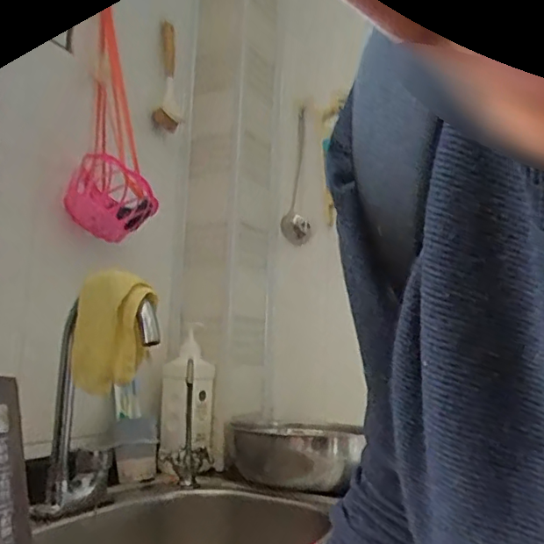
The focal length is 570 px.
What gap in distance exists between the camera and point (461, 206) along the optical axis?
0.204 metres

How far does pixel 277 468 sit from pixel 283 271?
49.2 cm

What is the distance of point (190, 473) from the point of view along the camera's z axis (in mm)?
1016

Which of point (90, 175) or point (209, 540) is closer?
point (209, 540)

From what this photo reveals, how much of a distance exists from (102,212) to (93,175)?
112 mm

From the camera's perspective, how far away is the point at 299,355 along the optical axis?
51.39 inches

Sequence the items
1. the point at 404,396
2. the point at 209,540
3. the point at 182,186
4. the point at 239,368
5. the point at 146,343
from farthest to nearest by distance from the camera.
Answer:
the point at 182,186 → the point at 239,368 → the point at 209,540 → the point at 146,343 → the point at 404,396

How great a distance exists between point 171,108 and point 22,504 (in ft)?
3.534

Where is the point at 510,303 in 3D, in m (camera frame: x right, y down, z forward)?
(0.083, 0.011, 0.197)

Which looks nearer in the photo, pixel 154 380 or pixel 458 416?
pixel 458 416

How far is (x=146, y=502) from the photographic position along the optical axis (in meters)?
0.947

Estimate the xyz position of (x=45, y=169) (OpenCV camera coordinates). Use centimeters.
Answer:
(-41.8, -18.8, 104.4)

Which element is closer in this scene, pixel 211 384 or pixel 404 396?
pixel 404 396

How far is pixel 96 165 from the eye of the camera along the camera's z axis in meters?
1.101

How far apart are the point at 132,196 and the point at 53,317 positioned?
0.258m

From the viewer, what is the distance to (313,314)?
132.8 centimetres

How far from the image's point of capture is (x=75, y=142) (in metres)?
1.141

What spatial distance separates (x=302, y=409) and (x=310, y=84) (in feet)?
2.569

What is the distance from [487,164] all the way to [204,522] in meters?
0.943

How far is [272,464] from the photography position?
3.348 ft

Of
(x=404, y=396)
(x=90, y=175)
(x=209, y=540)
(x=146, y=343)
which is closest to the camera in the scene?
(x=404, y=396)

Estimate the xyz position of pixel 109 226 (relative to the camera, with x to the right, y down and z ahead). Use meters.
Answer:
(-0.297, -0.082, 1.033)

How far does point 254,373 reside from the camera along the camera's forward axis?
1.257 metres
